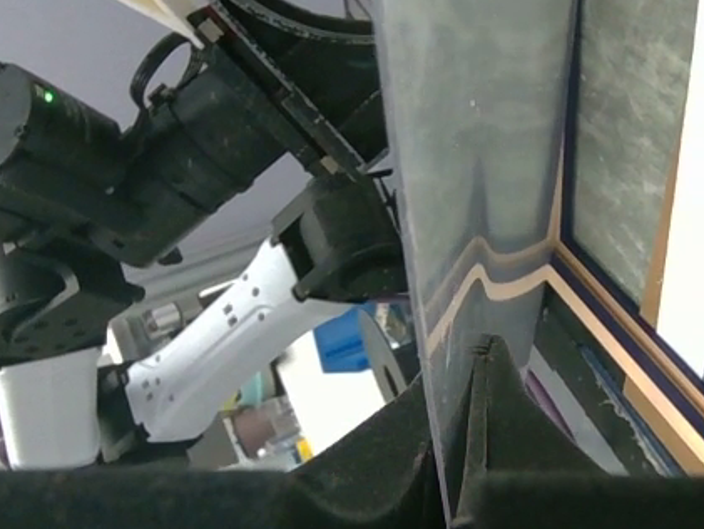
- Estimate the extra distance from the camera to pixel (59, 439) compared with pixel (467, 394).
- around 40.7 cm
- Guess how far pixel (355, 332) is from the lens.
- around 109.0 cm
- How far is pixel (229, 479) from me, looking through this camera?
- around 3.6 cm
